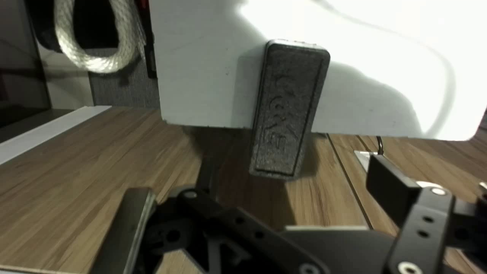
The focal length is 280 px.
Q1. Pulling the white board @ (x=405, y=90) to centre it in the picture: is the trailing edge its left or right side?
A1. right

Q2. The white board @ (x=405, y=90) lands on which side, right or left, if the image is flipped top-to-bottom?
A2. right

